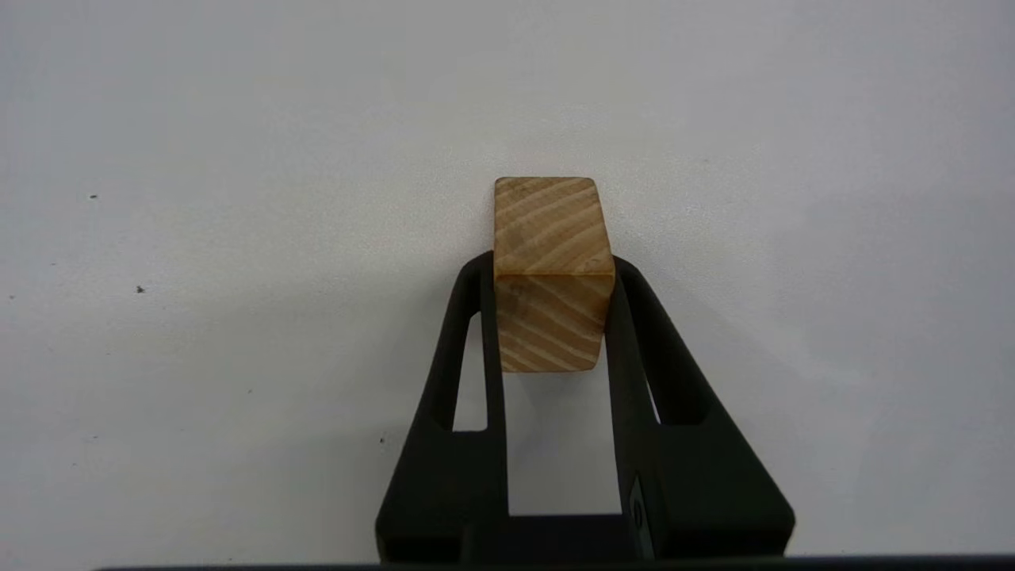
Q1. Okay, and how long is the wedge near (550,274)?
A: 1.9 cm
B: 4.7 cm
C: 3.0 cm
D: 1.2 cm
A1. B: 4.7 cm

Q2. Verify: width of the wedge near (550,274) > 4 cm?
A: No
B: Yes
A2. A: No

Q3. what depth is the wedge near (550,274) at
A: 6.6 cm
B: 10.1 cm
C: 15.4 cm
D: 4.4 cm
A3. B: 10.1 cm

